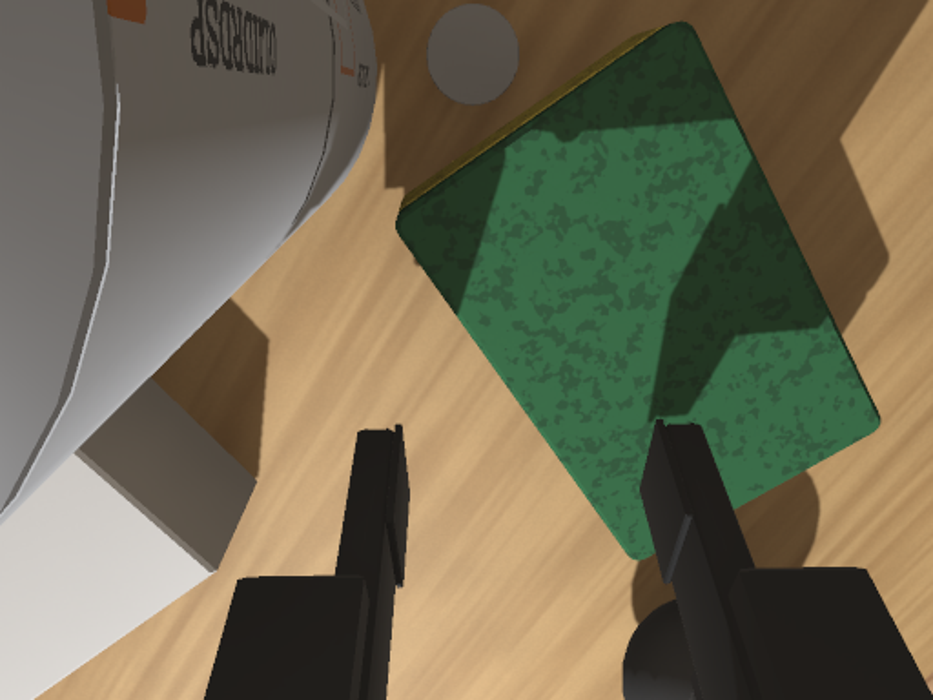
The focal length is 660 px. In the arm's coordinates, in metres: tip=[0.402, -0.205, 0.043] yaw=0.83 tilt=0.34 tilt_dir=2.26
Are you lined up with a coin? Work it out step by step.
Coin: pixel (472, 53)
Spot straight below the gripper: (505, 378)
Gap right in the image ≈ -0.006 m
Gap up in the image ≈ 0.069 m
Image right, in the arm's axes = (cos(yaw), sin(yaw)) = (cos(0.83), sin(0.83)) = (0.675, 0.738)
Image up, in the arm's axes = (-sin(yaw), cos(yaw)) = (-0.738, 0.675)
Move = gap right × image right + gap up × image up = -0.006 × (0.675, 0.738) + 0.069 × (-0.738, 0.675) = (-0.055, 0.042) m
Goal = tip + move = (0.402, -0.205) + (-0.055, 0.042) = (0.347, -0.163) m
Length of the move = √((-0.055)² + 0.042²) = 0.069 m
Lined up (within 0.02 m)? 0.069 ≥ 0.02, so no
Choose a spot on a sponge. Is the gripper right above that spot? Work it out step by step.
Sponge: pixel (640, 281)
Spot straight below the gripper: (505, 378)
Gap right in the image ≈ 0.023 m
Gap up in the image ≈ 0.029 m
Image right, in the arm's axes = (cos(yaw), sin(yaw)) = (cos(0.83), sin(0.83)) = (0.675, 0.738)
Image up, in the arm's axes = (-sin(yaw), cos(yaw)) = (-0.738, 0.675)
Move = gap right × image right + gap up × image up = 0.023 × (0.675, 0.738) + 0.029 × (-0.738, 0.675) = (-0.006, 0.037) m
Goal = tip + move = (0.402, -0.205) + (-0.006, 0.037) = (0.396, -0.168) m
Length of the move = √((-0.006)² + 0.037²) = 0.037 m
Lined up (within 0.02 m)? 0.037 ≥ 0.02, so no
